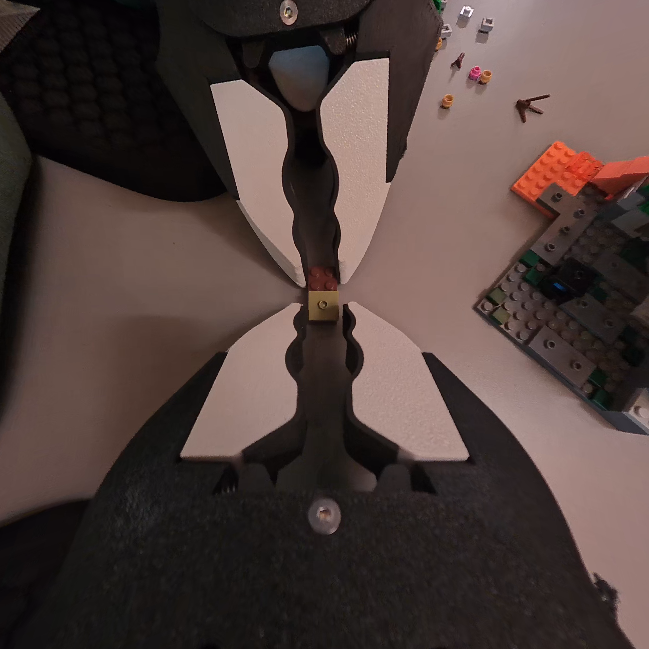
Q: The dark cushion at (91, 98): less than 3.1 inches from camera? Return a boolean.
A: False
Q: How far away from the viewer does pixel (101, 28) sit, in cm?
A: 18.1 centimeters
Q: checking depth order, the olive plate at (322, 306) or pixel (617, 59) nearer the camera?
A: The olive plate at (322, 306)
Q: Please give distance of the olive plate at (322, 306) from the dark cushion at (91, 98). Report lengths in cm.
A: 19.4 centimeters
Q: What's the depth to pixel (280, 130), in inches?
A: 4.3 inches
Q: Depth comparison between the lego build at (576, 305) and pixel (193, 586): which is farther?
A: The lego build at (576, 305)
